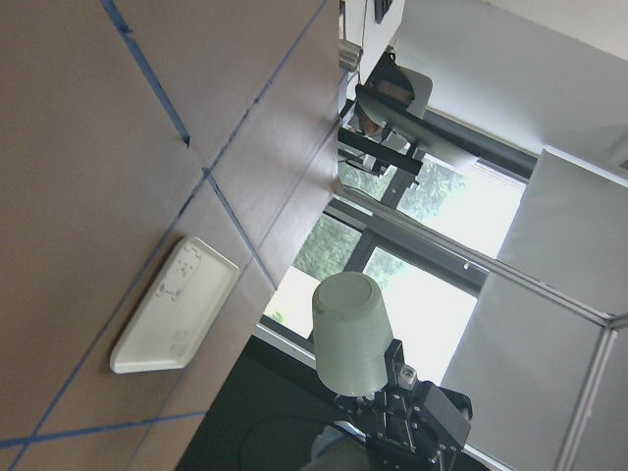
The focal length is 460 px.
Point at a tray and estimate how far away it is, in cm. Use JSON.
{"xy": [172, 318], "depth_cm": 77.4}
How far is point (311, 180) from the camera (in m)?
1.19
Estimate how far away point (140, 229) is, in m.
0.56
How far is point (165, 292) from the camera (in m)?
0.70
